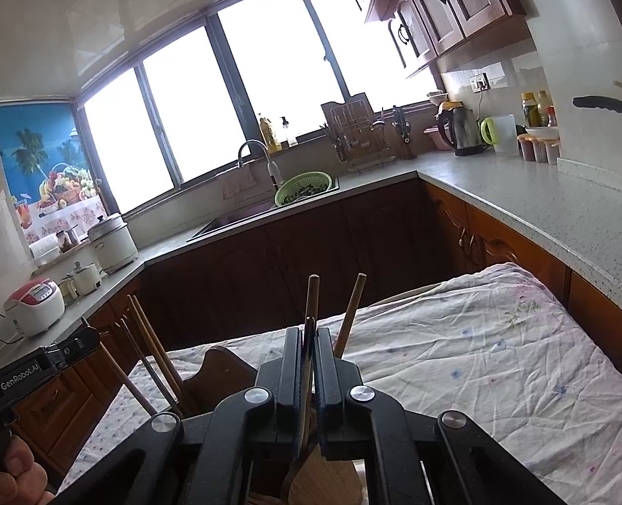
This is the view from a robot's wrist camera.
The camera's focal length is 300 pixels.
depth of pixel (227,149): 194.2 cm
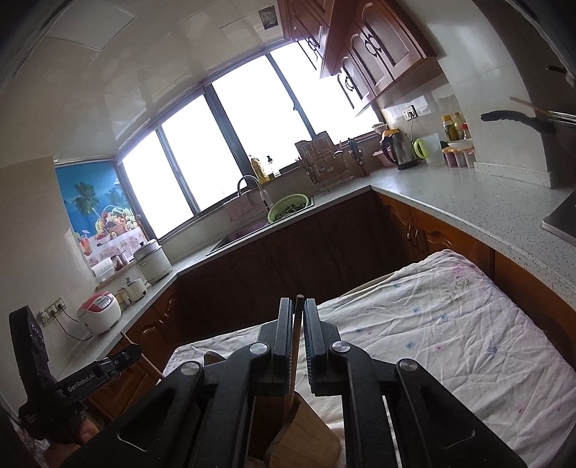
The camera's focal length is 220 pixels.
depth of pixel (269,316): 151.3 cm
